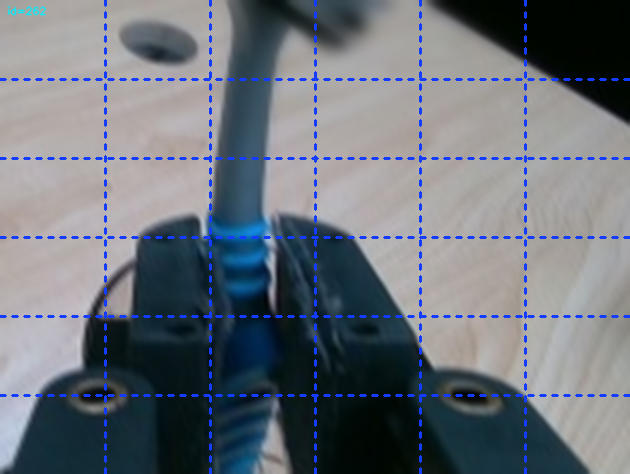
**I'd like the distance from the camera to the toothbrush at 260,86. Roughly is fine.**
roughly 0.09 meters

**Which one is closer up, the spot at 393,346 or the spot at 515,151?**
the spot at 393,346

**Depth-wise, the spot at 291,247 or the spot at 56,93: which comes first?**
the spot at 291,247

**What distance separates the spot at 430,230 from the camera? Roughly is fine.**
roughly 0.40 meters

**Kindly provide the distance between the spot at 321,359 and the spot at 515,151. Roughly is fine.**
roughly 0.42 meters

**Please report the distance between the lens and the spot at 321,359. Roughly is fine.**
roughly 0.08 meters

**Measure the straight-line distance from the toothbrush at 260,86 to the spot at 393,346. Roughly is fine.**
roughly 0.03 meters

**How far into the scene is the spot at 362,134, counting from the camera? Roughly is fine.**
roughly 0.44 meters

